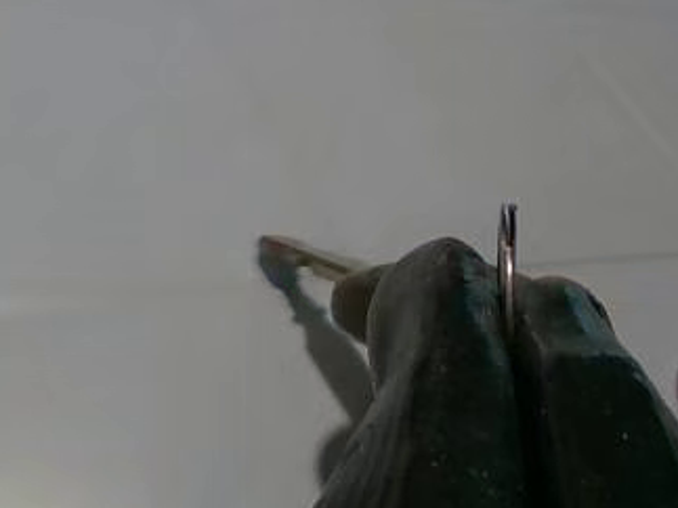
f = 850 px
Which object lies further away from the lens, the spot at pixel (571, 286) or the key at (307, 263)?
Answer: The key at (307, 263).
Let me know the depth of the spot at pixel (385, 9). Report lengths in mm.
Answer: Depth: 237 millimetres.
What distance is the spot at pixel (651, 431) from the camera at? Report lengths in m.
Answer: 0.063 metres.
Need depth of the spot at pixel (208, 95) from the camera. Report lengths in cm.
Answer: That's 19.2 centimetres.
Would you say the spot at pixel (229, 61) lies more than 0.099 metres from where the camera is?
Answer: yes
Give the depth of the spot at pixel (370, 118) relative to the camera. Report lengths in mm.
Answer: 201 millimetres, roughly.
